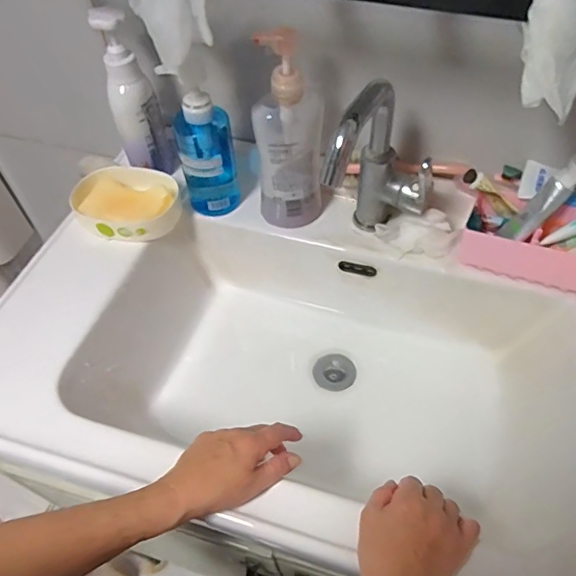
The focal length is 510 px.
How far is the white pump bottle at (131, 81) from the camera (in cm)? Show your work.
Endpoints: (100, 6), (155, 170)
Actual size ~ 22.4 cm
Size in pixels = sqrt((155 - 100)**2 + (170 - 6)**2) = 173 px
Distance = focal length * actual size / size in pixels = 510 * 22.4 / 173 = 66.0 cm
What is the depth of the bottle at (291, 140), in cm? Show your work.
Endpoints: (287, 27), (286, 228)
Actual size ~ 24.3 cm
Size in pixels = sqrt((287 - 286)**2 + (228 - 27)**2) = 201 px
Distance = focal length * actual size / size in pixels = 510 * 24.3 / 201 = 61.7 cm
